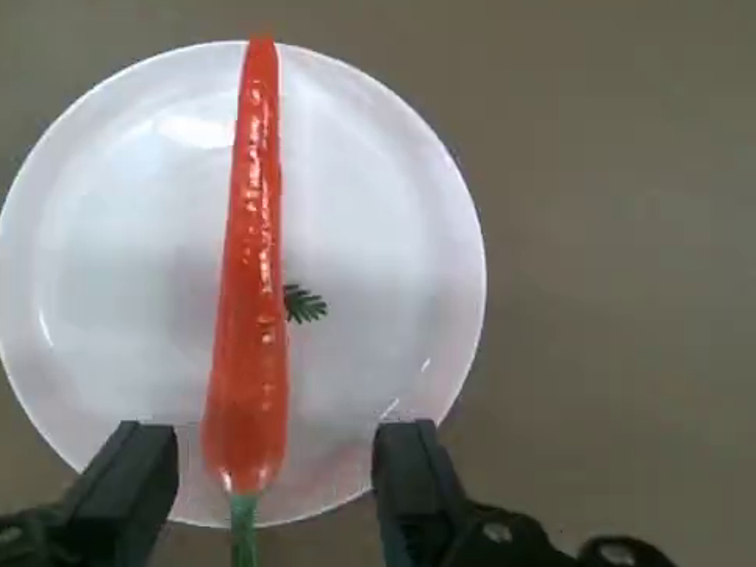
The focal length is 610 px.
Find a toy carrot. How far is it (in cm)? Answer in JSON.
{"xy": [244, 424], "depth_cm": 20.9}
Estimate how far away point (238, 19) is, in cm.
23.3
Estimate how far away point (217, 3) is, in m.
0.231
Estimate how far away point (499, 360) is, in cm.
25.7
